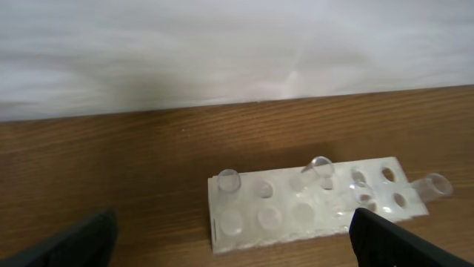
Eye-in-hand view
- the test tube at pixel 433,188 distance (gripper tips): 0.19 metres
